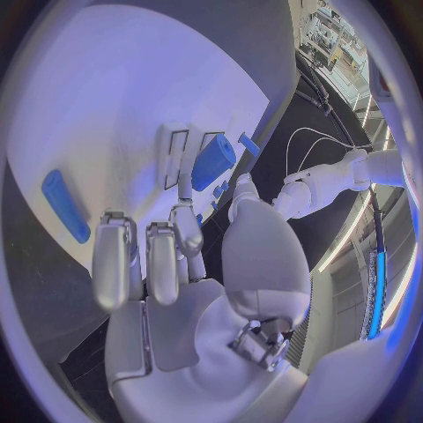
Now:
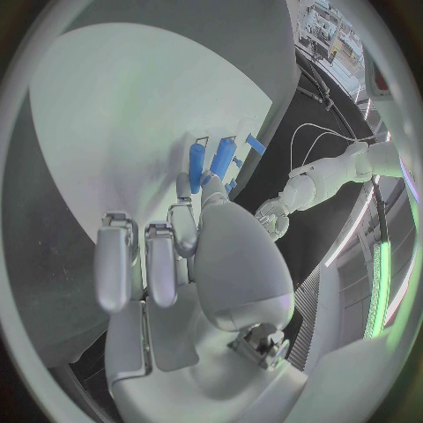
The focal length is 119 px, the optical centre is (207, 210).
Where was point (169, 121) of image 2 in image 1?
[137, 110]
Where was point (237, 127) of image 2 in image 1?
[228, 124]
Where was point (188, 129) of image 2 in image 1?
[165, 121]
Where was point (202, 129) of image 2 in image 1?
[183, 122]
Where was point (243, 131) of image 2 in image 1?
[235, 129]
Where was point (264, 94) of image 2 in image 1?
[262, 93]
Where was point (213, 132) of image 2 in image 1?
[198, 127]
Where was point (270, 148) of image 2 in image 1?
[265, 151]
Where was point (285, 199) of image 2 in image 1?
[278, 207]
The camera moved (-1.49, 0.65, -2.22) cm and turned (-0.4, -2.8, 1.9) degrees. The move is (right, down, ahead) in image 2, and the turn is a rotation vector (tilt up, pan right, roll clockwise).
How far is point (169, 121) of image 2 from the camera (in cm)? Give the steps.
In image 1: (137, 110)
Lens distortion: too large to triangulate
Estimated depth ≈ 8.5 cm
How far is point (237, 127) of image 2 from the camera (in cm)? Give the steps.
In image 1: (228, 124)
Lens distortion: too large to triangulate
Estimated depth ≈ 18.0 cm
